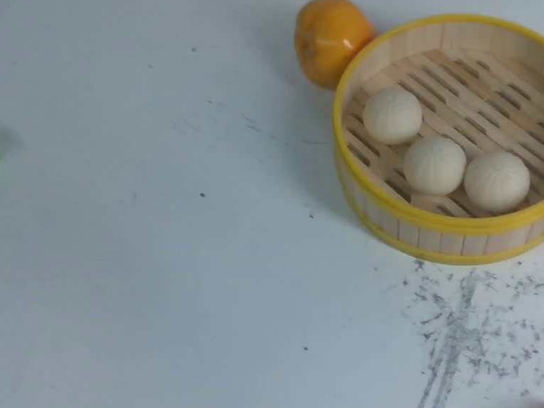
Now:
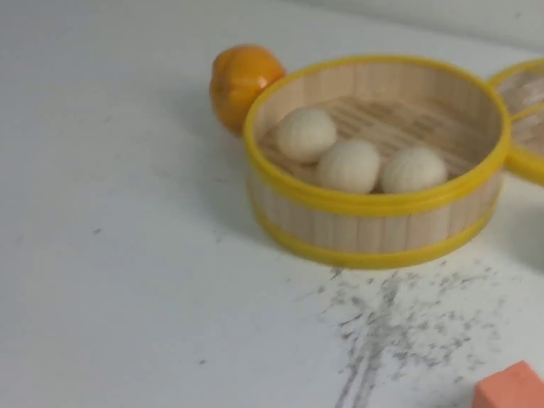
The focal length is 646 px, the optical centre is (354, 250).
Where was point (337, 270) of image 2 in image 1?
[420, 262]
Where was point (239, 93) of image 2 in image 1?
[326, 60]
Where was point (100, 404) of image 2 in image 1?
[223, 388]
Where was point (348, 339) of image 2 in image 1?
[428, 339]
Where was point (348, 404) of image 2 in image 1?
[428, 406]
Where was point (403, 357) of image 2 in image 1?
[476, 364]
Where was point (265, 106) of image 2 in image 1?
[353, 78]
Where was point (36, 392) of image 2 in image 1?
[169, 372]
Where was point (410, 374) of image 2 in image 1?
[483, 382]
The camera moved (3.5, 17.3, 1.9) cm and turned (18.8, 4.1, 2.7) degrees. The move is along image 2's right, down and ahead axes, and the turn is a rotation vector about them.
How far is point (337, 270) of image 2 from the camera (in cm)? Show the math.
Same point in image 1: (420, 262)
Lens distortion: small
With the camera's turn undone = (420, 262) rotated by (-18.8, -4.1, -2.7) degrees = (382, 480)
Parallax in y = 480 − 270 = 210 px
Pixels from centre = 480 − 250 = 230 px
Depth = (focal length × move down − pixels from centre × move ahead) ÷ parallax = (646 × 17.3 − 230 × 1.9) ÷ 210 = (11175.8 − 437) ÷ 210 = 10738.8 ÷ 210 = 51.1 cm
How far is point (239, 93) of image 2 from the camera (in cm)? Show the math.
Same point in image 1: (326, 60)
Lens distortion: small
With the camera's turn undone = (326, 60) rotated by (-18.8, -4.1, -2.7) degrees = (277, 279)
Parallax in y = 279 − 93 = 186 px
Pixels from centre = 279 − 250 = 29 px
Depth = (focal length × move down − pixels from centre × move ahead) ÷ parallax = (646 × 17.3 − 29 × 1.9) ÷ 186 = (11175.8 − 55.1) ÷ 186 = 11120.7 ÷ 186 = 59.8 cm
